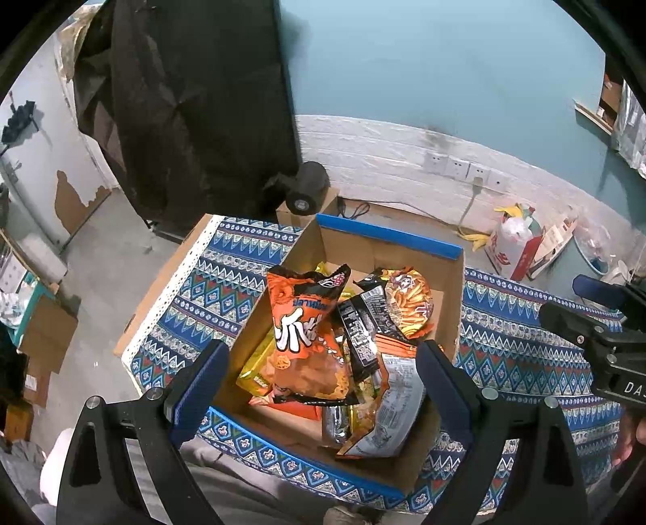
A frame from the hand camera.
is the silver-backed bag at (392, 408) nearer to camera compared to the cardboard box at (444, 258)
yes
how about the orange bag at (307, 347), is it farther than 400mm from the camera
no
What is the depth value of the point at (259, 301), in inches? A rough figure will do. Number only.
11
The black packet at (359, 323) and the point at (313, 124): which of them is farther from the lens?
point at (313, 124)
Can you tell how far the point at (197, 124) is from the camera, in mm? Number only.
462
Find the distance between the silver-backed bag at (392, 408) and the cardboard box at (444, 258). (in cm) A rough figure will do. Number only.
21
